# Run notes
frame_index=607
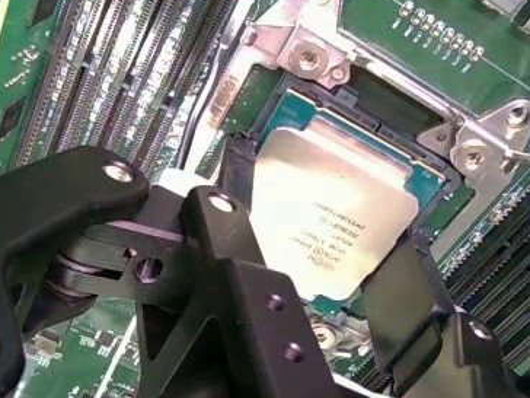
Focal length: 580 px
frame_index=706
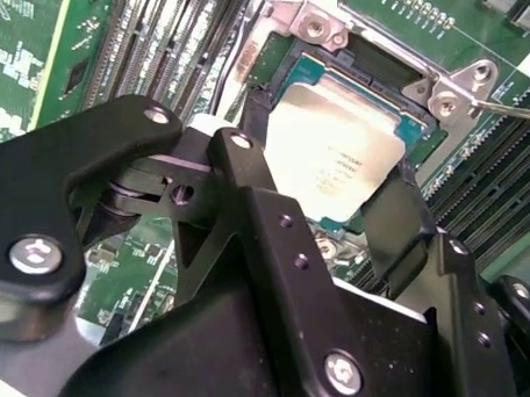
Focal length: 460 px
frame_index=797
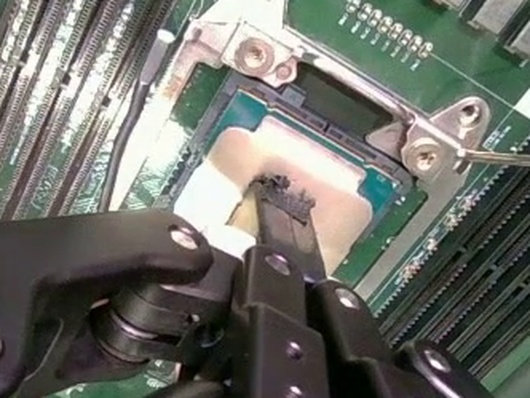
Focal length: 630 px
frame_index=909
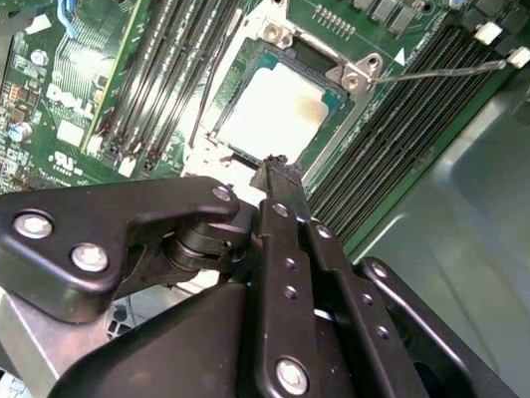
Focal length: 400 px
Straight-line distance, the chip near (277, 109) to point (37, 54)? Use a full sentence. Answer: The vector from the chip near (277, 109) to point (37, 54) has a length of 13 cm.
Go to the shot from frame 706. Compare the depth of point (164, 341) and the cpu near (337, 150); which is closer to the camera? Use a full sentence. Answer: For point (164, 341) versus the cpu near (337, 150), closer to the camera is point (164, 341).
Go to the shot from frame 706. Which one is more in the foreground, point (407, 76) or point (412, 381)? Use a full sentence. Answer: From the camera's viewpoint, the closer of point (407, 76) and point (412, 381) is point (412, 381).
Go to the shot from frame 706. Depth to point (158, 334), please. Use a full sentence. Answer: Point (158, 334) has a depth from the camera of 7 cm.
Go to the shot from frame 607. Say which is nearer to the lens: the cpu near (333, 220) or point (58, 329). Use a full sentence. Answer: Of the cpu near (333, 220) and point (58, 329), the one in front from the camera's view is the cpu near (333, 220).
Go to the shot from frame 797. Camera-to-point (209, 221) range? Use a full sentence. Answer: The distance between the lens and point (209, 221) is 16 cm.
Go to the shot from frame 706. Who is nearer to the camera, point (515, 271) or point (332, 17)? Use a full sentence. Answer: For point (515, 271) versus point (332, 17), closer to the camera is point (332, 17).
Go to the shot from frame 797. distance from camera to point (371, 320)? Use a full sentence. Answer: From where the picture was taken, point (371, 320) is about 13 cm away.
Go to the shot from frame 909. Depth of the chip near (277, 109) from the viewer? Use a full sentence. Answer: In camera coordinates, the chip near (277, 109) has a depth of 20 cm.
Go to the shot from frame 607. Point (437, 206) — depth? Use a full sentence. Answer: The estimated depth of point (437, 206) from the camera is 15 cm.
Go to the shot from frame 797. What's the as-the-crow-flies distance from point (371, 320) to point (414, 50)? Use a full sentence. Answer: Point (371, 320) and point (414, 50) sit about 6 cm from each other.
